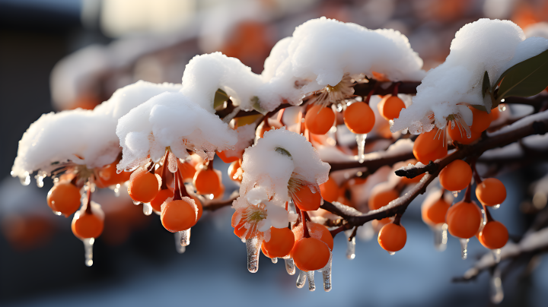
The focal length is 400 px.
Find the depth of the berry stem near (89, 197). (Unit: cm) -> 11.0 cm
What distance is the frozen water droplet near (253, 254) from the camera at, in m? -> 0.092 m
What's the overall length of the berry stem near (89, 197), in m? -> 0.010 m
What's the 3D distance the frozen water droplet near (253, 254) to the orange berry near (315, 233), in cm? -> 1.6 cm
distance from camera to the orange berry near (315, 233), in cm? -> 9.5 cm
